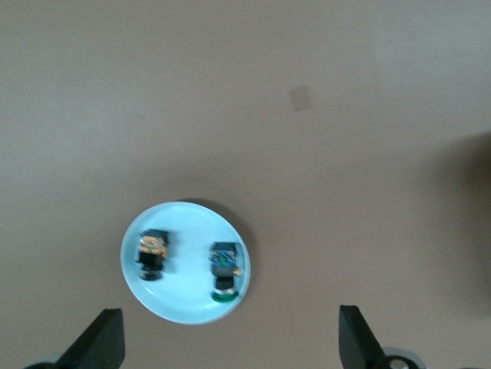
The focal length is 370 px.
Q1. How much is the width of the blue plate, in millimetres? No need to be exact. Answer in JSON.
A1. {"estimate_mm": 187}

